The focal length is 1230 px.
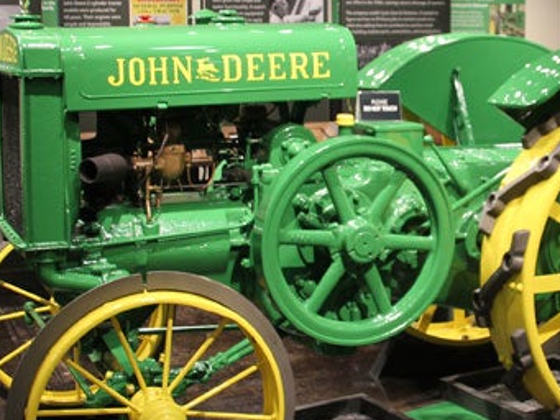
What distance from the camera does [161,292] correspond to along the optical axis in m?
3.21

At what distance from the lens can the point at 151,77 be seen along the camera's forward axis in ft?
11.7

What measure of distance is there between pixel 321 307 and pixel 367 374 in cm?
127

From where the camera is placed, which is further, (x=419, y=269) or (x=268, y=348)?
(x=419, y=269)

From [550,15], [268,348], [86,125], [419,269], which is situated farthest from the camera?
[550,15]

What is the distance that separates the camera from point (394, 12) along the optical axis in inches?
283

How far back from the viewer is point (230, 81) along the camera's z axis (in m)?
3.67

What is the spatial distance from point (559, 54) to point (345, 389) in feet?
5.34

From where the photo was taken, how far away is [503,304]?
3527 millimetres

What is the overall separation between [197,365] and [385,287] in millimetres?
637

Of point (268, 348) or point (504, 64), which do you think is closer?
point (268, 348)

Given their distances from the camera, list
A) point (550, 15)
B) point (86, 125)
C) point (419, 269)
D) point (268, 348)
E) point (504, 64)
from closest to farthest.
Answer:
1. point (268, 348)
2. point (419, 269)
3. point (504, 64)
4. point (86, 125)
5. point (550, 15)

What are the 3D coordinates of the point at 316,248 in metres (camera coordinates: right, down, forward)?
(0.11, 0.12, 3.83)

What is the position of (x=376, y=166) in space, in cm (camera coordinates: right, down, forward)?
(31, -14, 393)

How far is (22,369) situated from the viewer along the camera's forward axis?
122 inches

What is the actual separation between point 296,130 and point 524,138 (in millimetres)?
720

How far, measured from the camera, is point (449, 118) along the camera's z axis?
4.67 meters

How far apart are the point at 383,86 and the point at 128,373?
1.63 m

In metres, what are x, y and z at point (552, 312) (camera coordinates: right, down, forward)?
(0.89, 0.34, 3.97)

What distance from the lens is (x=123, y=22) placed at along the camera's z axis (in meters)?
6.76

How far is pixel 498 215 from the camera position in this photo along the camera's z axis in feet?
11.7

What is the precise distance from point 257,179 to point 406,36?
12.1 feet
